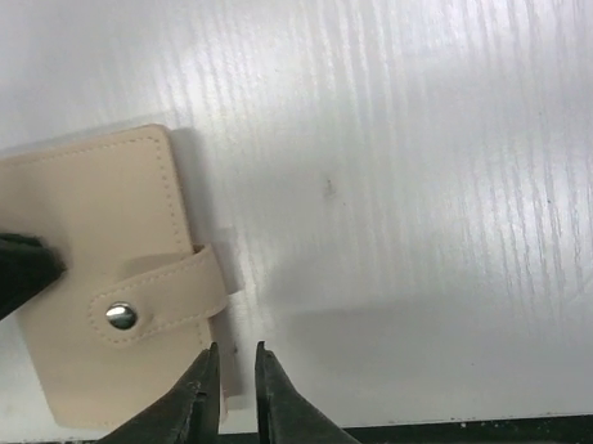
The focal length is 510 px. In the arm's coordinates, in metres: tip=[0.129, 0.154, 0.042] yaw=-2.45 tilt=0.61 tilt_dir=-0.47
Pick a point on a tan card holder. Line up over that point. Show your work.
Tan card holder: at (102, 198)
Where the gripper would land: (264, 326)
Gap right in the picture ≈ -0.053 m
Gap up in the picture ≈ 0.045 m
Picture right, in the arm's axes = (cos(yaw), sin(yaw)) = (cos(-2.45), sin(-2.45)) = (-0.770, -0.638)
Picture up, in the arm's axes = (-sin(yaw), cos(yaw)) = (0.638, -0.770)
Move = gap right × picture right + gap up × picture up = -0.053 × (-0.770, -0.638) + 0.045 × (0.638, -0.770) = (0.070, -0.001) m
Target = tip + move = (0.129, 0.154) + (0.070, -0.001) = (0.199, 0.153) m
Length of the move = √(0.070² + (-0.001)²) = 0.070 m
Lined up already (within 0.02 m)? 0.070 ≥ 0.02, so no
